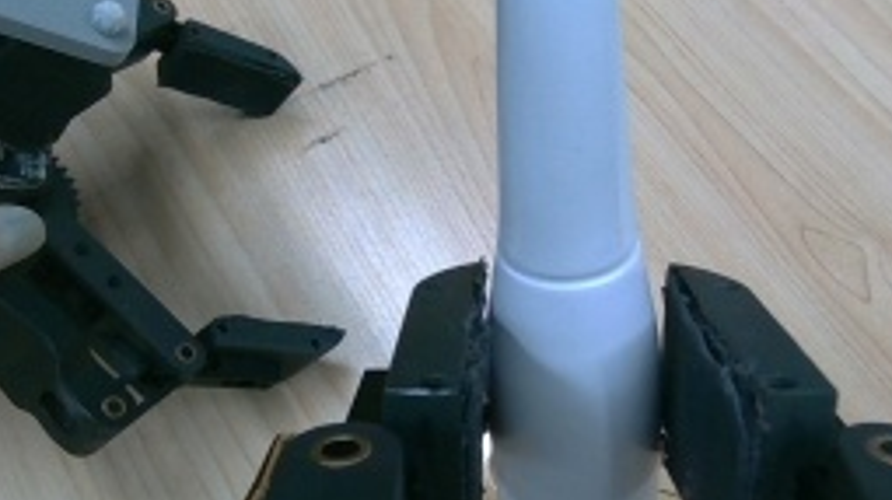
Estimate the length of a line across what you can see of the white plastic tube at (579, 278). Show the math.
Actual size ≈ 1.7 cm
Edges: (494, 281), (644, 277)
Size in the image = √((644 - 494)² + (281 - 277)²) = 150 px
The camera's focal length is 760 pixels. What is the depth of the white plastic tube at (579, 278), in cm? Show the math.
Depth = focal length · actual size / size in the image = 760 · 1.7 / 150 = 8.6 cm
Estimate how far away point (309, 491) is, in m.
0.064
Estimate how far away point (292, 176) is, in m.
0.258
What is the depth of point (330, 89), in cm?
27.2
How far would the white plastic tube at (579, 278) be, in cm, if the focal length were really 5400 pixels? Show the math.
Depth = focal length · actual size / size in the image = 5400 · 1.7 / 150 = 61.2 cm
